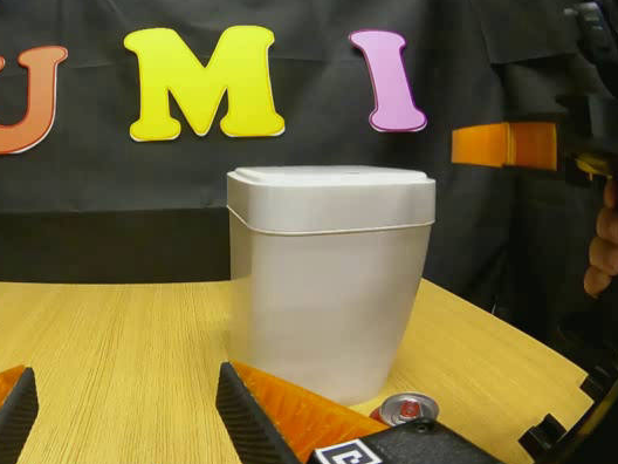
> which one is more distant the spot at (98, 12) or the bin at (328, 279)
spot at (98, 12)
> I'm trying to figure out if the spot at (241, 94) or the spot at (344, 278) is closer to the camera. Which?
spot at (344, 278)
> Could you estimate how far the spot at (249, 263) is from the camera (centimetres)? Digits only.
31.0
> Estimate how far from the lens the spot at (128, 144) is. In centimetres, please. Digits only.
63.8
> Please estimate how far the bin at (328, 279) lies from the spot at (241, 94). In centimetres, please. Digits only.
56.2
